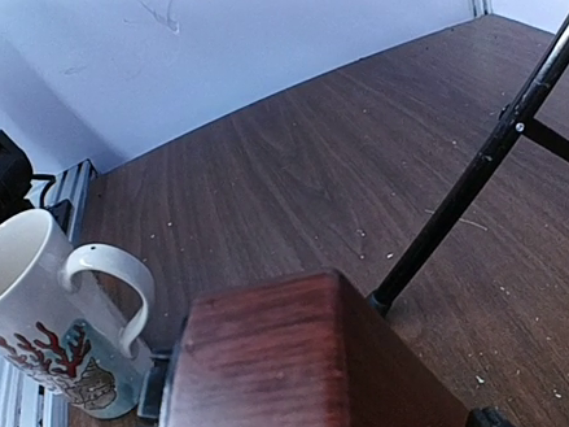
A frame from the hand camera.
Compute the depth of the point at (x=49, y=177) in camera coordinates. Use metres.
roughly 0.562 m

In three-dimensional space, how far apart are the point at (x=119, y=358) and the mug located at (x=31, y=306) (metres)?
roughly 0.079 m

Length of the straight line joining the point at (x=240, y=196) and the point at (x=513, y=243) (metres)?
roughly 0.265 m

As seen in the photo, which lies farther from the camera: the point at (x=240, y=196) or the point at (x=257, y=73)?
the point at (x=257, y=73)

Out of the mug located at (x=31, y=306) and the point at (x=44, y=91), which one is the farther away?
the point at (x=44, y=91)

